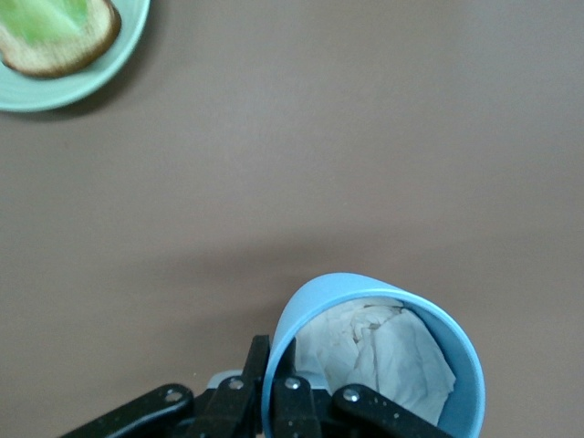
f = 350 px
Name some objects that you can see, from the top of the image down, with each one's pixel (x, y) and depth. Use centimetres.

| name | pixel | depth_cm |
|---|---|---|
| bread slice | [67, 46] | 25.4 |
| mint green plate | [18, 93] | 26.5 |
| white crumpled cloth | [380, 345] | 16.3 |

